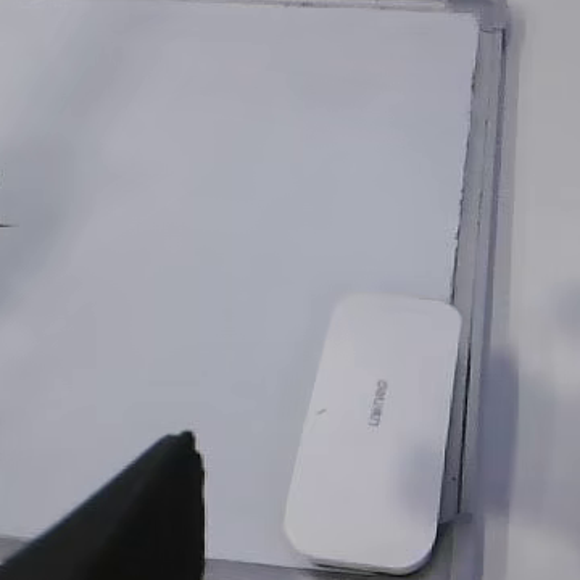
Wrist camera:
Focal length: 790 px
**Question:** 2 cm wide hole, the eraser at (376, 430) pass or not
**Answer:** No

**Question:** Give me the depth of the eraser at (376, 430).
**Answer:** 332 mm

